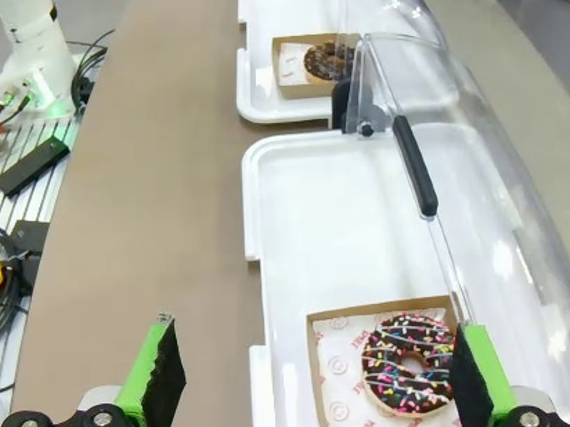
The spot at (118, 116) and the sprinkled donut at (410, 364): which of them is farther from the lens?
The spot at (118, 116).

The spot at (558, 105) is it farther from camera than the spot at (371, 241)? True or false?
True.

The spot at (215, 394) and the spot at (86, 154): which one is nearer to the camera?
The spot at (215, 394).

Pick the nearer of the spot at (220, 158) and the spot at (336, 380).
The spot at (336, 380).

